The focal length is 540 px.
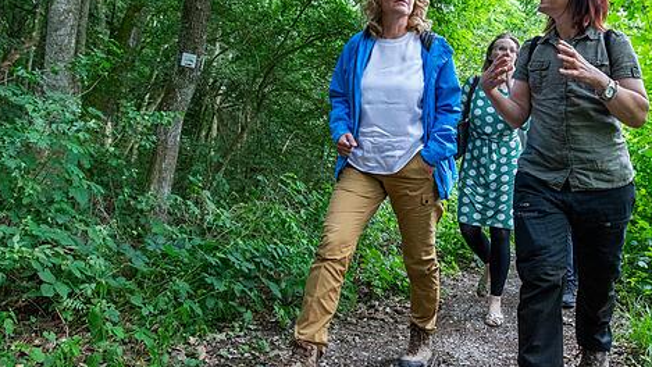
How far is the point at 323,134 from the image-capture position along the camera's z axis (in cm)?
806

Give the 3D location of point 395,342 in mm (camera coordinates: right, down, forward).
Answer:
(480, 1077, 3659)

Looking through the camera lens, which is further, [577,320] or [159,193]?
[159,193]

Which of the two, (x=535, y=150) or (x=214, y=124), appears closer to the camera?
(x=535, y=150)

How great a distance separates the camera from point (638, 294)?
4315 millimetres

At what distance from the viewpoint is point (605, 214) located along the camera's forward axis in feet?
7.57

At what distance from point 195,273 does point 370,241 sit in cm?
182

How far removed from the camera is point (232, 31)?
7639 mm

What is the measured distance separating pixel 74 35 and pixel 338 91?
257cm

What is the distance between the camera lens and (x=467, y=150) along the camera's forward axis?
13.6ft

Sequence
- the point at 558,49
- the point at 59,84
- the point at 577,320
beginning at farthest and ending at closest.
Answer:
the point at 59,84, the point at 577,320, the point at 558,49

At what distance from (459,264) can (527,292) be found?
3.87 meters

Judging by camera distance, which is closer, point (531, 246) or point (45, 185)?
point (531, 246)

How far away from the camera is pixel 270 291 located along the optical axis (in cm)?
404

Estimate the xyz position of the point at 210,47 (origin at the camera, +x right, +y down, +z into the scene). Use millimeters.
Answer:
(-1748, -2112, 8689)

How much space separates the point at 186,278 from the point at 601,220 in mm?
2658

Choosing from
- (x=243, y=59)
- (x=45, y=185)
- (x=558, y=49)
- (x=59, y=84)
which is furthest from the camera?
(x=243, y=59)

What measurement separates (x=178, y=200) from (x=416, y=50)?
2279mm

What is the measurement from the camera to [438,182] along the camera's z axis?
9.39 feet

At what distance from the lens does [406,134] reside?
2.83m

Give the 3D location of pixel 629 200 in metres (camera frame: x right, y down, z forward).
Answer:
(1.40, 0.08, 2.33)

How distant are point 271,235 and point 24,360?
181 centimetres

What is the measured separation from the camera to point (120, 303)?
352cm
